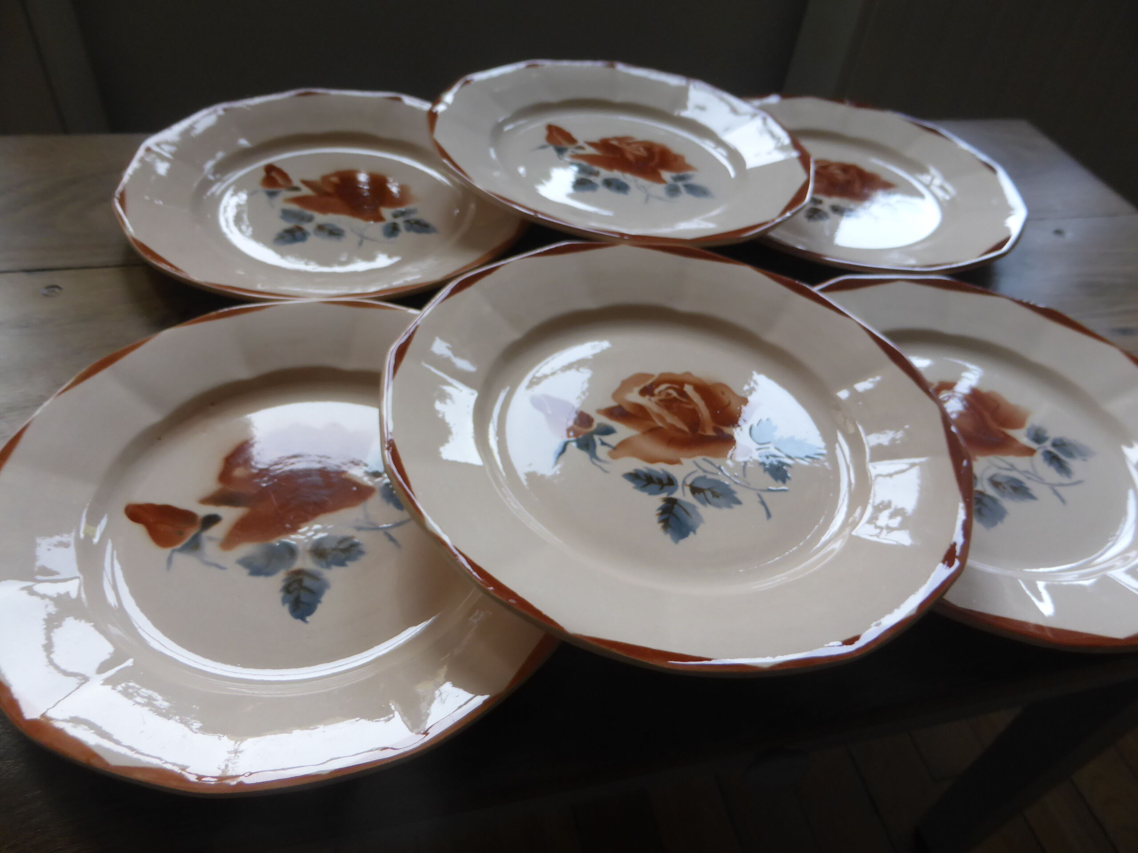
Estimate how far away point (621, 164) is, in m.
0.504
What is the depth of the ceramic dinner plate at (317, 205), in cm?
50.0
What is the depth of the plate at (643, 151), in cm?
51.6
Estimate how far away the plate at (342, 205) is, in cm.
50.0
